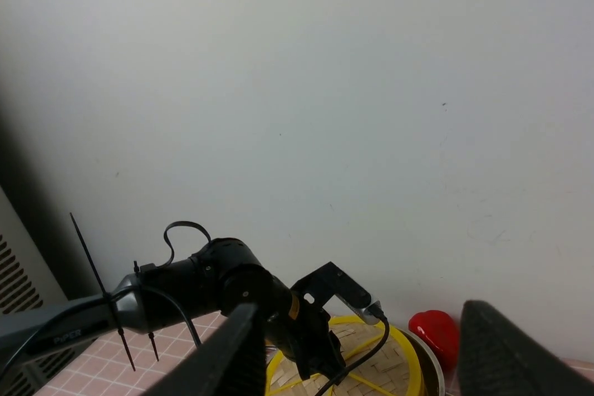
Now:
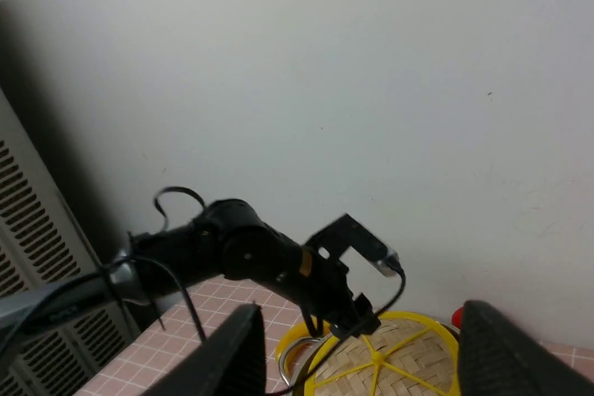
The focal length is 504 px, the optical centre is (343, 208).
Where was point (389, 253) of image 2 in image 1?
moved
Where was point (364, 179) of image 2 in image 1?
[322, 185]
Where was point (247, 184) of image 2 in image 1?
[203, 189]
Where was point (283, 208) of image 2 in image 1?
[240, 214]
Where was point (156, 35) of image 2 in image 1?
[108, 35]
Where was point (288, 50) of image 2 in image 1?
[245, 54]
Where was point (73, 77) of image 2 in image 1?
[20, 77]
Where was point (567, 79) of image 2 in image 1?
[516, 90]
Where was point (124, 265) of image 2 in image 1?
moved
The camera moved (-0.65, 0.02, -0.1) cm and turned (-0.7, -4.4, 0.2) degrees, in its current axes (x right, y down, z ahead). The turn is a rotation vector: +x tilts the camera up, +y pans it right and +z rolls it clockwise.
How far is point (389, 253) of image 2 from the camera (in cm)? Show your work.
Same point in image 1: it moved, so can't triangulate
Estimated depth ≈ 59.2 cm
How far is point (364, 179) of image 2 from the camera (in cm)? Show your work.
Same point in image 1: (322, 185)
Lens distortion: small
With the camera's turn undone = (322, 185) rotated by (0.7, 4.4, -0.2) degrees = (361, 179)
Shift in x = 361 - 364 = -3 px, too small to triangulate
Estimated depth ≈ 80.3 cm
